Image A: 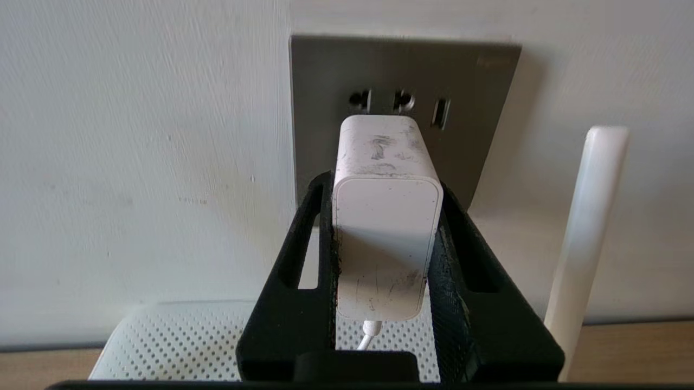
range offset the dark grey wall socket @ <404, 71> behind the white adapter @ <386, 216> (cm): 4
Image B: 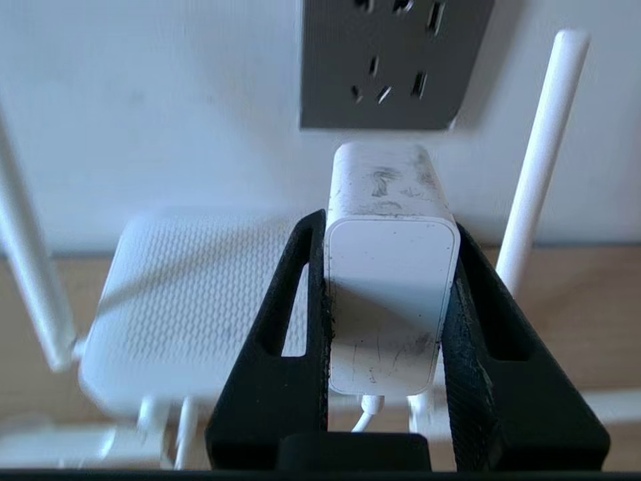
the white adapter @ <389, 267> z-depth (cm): 10
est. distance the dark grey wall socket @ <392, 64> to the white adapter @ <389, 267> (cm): 16
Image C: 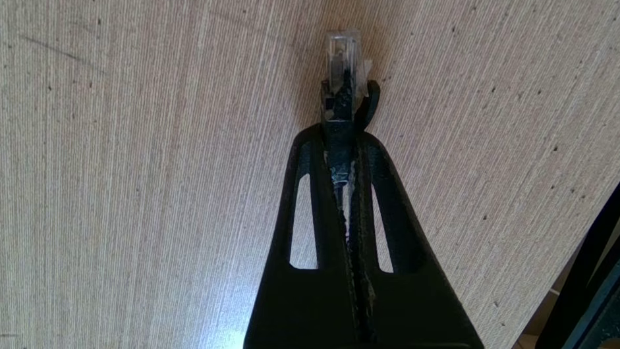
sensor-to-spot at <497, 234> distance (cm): 15
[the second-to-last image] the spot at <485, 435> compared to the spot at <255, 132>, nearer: spot at <485, 435>
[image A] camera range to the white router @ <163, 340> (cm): 20
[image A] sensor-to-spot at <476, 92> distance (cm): 15
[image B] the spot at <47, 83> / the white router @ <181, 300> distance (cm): 13
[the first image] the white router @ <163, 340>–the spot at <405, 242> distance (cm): 17
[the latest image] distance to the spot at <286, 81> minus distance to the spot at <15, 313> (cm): -4
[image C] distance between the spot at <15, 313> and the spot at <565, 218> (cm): 20
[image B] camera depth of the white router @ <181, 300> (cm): 25
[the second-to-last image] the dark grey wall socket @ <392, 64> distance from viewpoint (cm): 22
